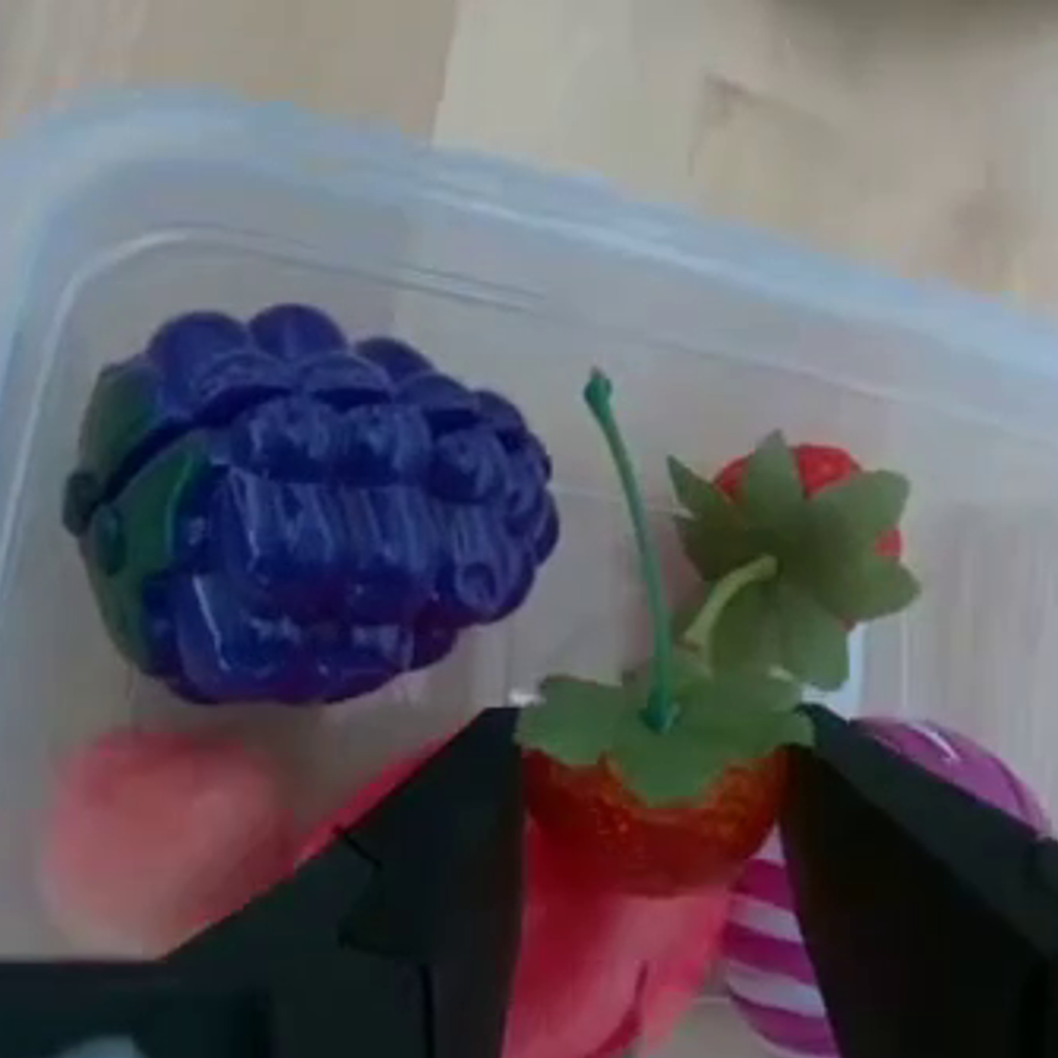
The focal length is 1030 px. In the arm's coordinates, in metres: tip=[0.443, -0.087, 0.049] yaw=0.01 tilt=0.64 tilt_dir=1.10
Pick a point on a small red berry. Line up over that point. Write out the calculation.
Small red berry: at (636, 816)
Spot straight below the gripper: (648, 748)
Gap right in the image ~ -0.007 m
Gap up in the image ~ -0.007 m
Image right, in the arm's axes = (cos(yaw), sin(yaw)) = (cos(0.01), sin(0.01)) = (1.000, 0.010)
Image up, in the arm's axes = (-sin(yaw), cos(yaw)) = (-0.010, 1.000)
Move = gap right * image right + gap up * image up = -0.007 * (1.000, 0.010) + (-0.007) * (-0.010, 1.000) = (-0.007, -0.007) m
Goal = tip + move = (0.443, -0.087) + (-0.007, -0.007) = (0.436, -0.094) m
Length of the move = sqrt((-0.007)**2 + (-0.007)**2) = 0.010 m
Already lined up (within 0.02 m)? 0.010 < 0.02, so yes
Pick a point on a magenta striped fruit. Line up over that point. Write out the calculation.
Magenta striped fruit: at (778, 967)
Spot straight below the gripper: (648, 748)
Gap right in the image ~ 0.029 m
Gap up in the image ~ -0.027 m
Image right, in the arm's axes = (cos(yaw), sin(yaw)) = (cos(0.01), sin(0.01)) = (1.000, 0.010)
Image up, in the arm's axes = (-sin(yaw), cos(yaw)) = (-0.010, 1.000)
Move = gap right * image right + gap up * image up = 0.029 * (1.000, 0.010) + (-0.027) * (-0.010, 1.000) = (0.029, -0.027) m
Goal = tip + move = (0.443, -0.087) + (0.029, -0.027) = (0.472, -0.114) m
Length of the move = sqrt(0.029**2 + (-0.027)**2) = 0.040 m
Already lined up (within 0.02 m)? 0.040 >= 0.02, so no
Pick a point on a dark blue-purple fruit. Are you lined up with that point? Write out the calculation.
Dark blue-purple fruit: at (311, 500)
Spot straight below the gripper: (648, 748)
Gap right in the image ~ -0.036 m
Gap up in the image ~ 0.025 m
Image right, in the arm's axes = (cos(yaw), sin(yaw)) = (cos(0.01), sin(0.01)) = (1.000, 0.010)
Image up, in the arm's axes = (-sin(yaw), cos(yaw)) = (-0.010, 1.000)
Move = gap right * image right + gap up * image up = -0.036 * (1.000, 0.010) + 0.025 * (-0.010, 1.000) = (-0.036, 0.025) m
Goal = tip + move = (0.443, -0.087) + (-0.036, 0.025) = (0.407, -0.062) m
Length of the move = sqrt((-0.036)**2 + 0.025**2) = 0.044 m
Lined up (within 0.02 m)? 0.044 >= 0.02, so no
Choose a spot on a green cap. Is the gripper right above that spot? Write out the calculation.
Green cap: at (803, 525)
Spot straight below the gripper: (648, 748)
Gap right in the image ~ 0.035 m
Gap up in the image ~ 0.033 m
Image right, in the arm's axes = (cos(yaw), sin(yaw)) = (cos(0.01), sin(0.01)) = (1.000, 0.010)
Image up, in the arm's axes = (-sin(yaw), cos(yaw)) = (-0.010, 1.000)
Move = gap right * image right + gap up * image up = 0.035 * (1.000, 0.010) + 0.033 * (-0.010, 1.000) = (0.035, 0.033) m
Goal = tip + move = (0.443, -0.087) + (0.035, 0.033) = (0.478, -0.054) m
Length of the move = sqrt(0.035**2 + 0.033**2) = 0.048 m
Lined up (within 0.02 m)? 0.048 >= 0.02, so no
